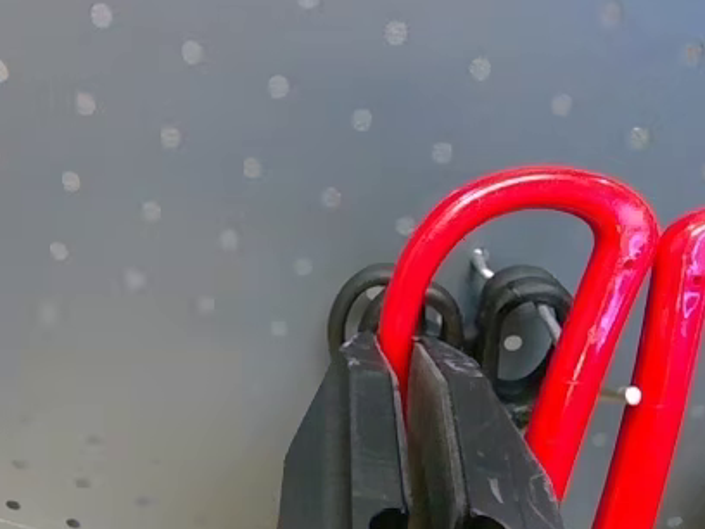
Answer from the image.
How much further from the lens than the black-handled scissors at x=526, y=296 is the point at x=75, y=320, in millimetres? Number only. 39
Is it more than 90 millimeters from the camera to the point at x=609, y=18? yes
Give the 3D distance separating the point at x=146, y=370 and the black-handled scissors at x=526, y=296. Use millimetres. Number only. 128
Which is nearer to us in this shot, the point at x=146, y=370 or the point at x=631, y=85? point at x=631, y=85
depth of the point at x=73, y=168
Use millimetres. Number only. 198
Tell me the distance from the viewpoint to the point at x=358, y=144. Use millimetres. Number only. 193
